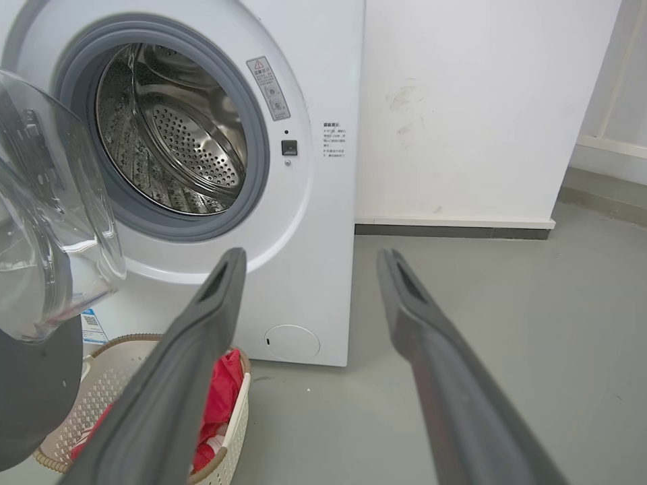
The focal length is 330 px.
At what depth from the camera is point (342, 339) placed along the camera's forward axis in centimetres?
64.9

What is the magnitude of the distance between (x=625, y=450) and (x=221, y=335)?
80.8cm

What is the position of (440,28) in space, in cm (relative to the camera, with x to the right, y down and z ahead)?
(30.3, -55.8, 86.9)

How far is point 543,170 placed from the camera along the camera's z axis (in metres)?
1.046

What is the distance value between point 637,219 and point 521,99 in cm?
76.0

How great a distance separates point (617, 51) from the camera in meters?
1.223

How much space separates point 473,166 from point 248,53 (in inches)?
33.31

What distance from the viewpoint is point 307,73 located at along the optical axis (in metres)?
0.403

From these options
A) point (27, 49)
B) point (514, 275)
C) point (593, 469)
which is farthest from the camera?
point (514, 275)

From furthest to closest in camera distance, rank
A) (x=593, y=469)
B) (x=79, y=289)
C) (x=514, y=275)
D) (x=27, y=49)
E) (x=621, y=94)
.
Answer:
1. (x=621, y=94)
2. (x=514, y=275)
3. (x=593, y=469)
4. (x=27, y=49)
5. (x=79, y=289)

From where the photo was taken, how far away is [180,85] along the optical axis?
0.778m

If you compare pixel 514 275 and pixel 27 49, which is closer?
pixel 27 49

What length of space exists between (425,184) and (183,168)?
28.78 inches

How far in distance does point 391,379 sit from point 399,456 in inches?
5.97

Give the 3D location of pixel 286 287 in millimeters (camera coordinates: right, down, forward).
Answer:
(-68, 80, 587)

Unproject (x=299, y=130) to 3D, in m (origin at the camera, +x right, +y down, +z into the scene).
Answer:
(-0.034, -0.155, 0.456)

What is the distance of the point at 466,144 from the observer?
1017 millimetres

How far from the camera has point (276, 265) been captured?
56.1 centimetres

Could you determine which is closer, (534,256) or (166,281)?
(166,281)

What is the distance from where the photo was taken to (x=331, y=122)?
43.2 centimetres

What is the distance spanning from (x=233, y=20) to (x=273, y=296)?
42.1cm

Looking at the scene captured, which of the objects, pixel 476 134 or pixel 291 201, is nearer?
pixel 291 201

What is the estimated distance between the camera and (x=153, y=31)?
1.322 ft
